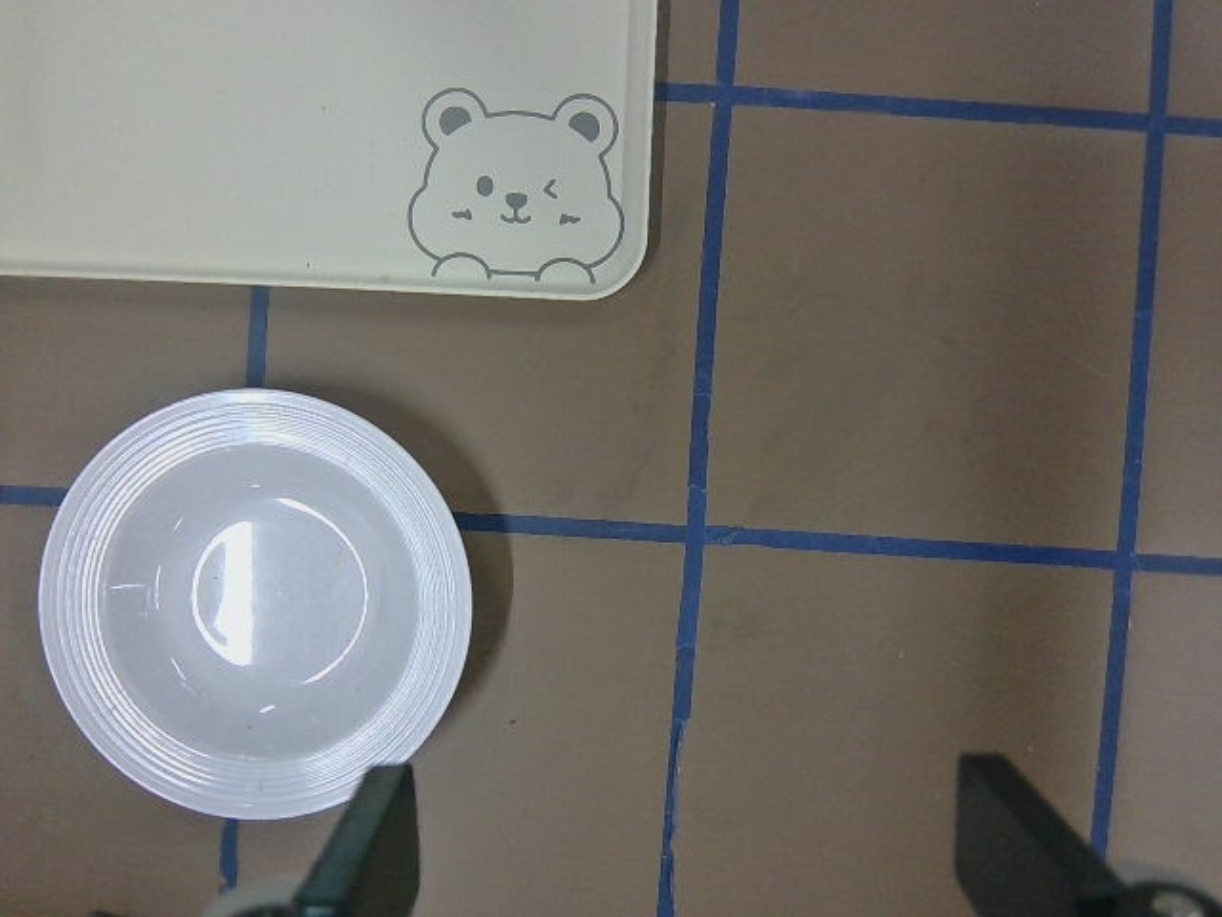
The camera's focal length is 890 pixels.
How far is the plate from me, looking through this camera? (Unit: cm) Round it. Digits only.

48

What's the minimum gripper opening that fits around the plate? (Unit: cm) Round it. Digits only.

22

